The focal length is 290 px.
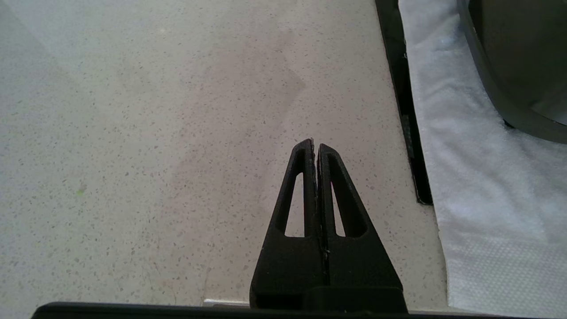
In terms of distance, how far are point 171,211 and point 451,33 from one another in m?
0.464

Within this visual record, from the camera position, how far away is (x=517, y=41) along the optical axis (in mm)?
359

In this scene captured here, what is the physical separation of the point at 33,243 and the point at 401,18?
60.4 centimetres

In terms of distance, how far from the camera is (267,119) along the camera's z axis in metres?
0.390

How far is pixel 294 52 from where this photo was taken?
0.462 metres

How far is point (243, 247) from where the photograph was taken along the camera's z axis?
0.299 m

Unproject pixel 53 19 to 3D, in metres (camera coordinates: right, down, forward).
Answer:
(-0.452, -0.283, 0.561)

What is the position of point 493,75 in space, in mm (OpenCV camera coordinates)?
(237, -101, 325)

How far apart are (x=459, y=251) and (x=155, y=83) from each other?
18.04 inches

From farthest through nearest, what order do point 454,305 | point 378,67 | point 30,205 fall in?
point 378,67, point 30,205, point 454,305

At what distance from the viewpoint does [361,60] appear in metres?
0.445

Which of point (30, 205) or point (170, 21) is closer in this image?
point (30, 205)

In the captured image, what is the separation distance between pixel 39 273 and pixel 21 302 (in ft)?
0.089

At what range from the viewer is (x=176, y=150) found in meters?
0.371

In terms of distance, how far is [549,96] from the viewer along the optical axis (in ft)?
1.064

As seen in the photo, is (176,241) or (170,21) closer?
(176,241)

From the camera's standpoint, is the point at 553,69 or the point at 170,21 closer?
the point at 553,69

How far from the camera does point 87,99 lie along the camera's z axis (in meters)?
0.433

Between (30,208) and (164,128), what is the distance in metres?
0.178

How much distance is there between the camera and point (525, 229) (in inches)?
11.51

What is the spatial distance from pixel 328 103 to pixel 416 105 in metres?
0.117

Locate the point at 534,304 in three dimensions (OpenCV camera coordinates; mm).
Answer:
(228, 128, 261)

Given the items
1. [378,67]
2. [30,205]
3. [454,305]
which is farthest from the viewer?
[378,67]
